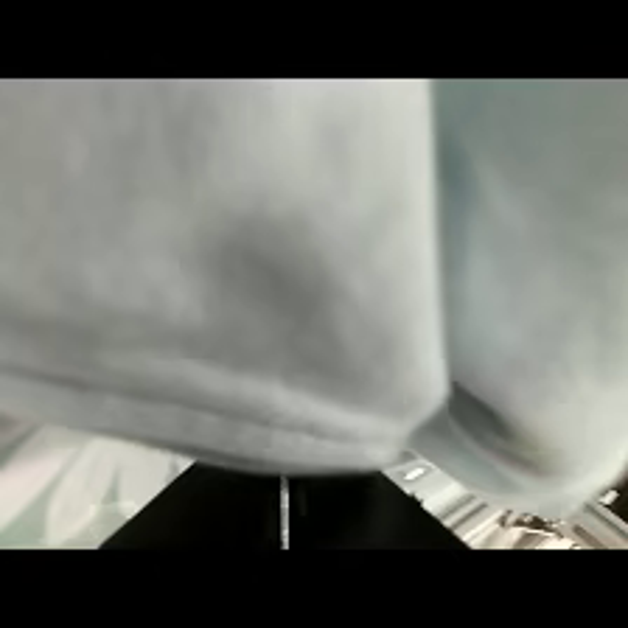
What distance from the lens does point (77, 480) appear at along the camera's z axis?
151 millimetres

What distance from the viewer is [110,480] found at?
15.9 centimetres

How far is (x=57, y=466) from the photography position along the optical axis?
0.474ft

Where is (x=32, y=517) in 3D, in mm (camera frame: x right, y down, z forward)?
(-57, 42, 148)

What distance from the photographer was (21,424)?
13.1cm

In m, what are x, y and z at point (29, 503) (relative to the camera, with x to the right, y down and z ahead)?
(-0.057, 0.038, 0.145)

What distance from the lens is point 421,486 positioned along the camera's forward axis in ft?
0.986

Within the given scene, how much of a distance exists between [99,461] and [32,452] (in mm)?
18

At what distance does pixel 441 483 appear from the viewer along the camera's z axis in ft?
1.039

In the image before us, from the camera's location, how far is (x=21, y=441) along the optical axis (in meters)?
0.134

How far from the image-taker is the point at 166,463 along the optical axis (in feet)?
0.555

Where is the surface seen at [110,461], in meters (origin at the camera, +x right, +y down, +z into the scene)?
(-0.042, 0.031, 0.155)

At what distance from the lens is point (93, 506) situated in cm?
16.0
